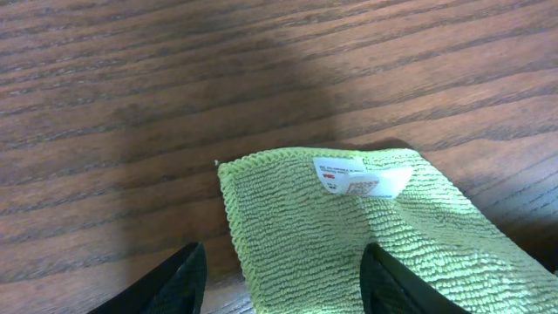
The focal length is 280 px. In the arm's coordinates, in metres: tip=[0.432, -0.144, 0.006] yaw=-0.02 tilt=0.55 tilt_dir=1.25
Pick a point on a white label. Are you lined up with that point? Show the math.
White label: at (345, 178)
Going straight down, the gripper lands at: (276, 254)
Offset right in the image ≈ 0.026 m
Offset up in the image ≈ 0.027 m
Image right, in the arm's axes = (cos(yaw), sin(yaw)) = (cos(-0.02), sin(-0.02)) = (1.000, -0.020)
Image up, in the arm's axes = (-sin(yaw), cos(yaw)) = (0.020, 1.000)
Move = offset right · image right + offset up · image up = 0.026 · (1.000, -0.020) + 0.027 · (0.020, 1.000) = (0.027, 0.026) m
Goal = tip + move = (0.432, -0.144) + (0.027, 0.026) = (0.459, -0.118) m
Distance to move = √(0.027² + 0.026²) = 0.037 m
Lined up (within 0.02 m)? 0.037 ≥ 0.02, so no
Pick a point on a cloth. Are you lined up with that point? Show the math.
Cloth: at (305, 228)
Going straight down, the gripper lands at: (276, 254)
Offset right in the image ≈ 0.011 m
Offset up in the image ≈ 0.008 m
Image right, in the arm's axes = (cos(yaw), sin(yaw)) = (cos(-0.02), sin(-0.02)) = (1.000, -0.020)
Image up, in the arm's axes = (-sin(yaw), cos(yaw)) = (0.020, 1.000)
Move = offset right · image right + offset up · image up = 0.011 · (1.000, -0.020) + 0.008 · (0.020, 1.000) = (0.011, 0.008) m
Goal = tip + move = (0.432, -0.144) + (0.011, 0.008) = (0.443, -0.136) m
Distance to move = √(0.011² + 0.008²) = 0.014 m
Lined up (within 0.02 m)? 0.014 < 0.02, so yes
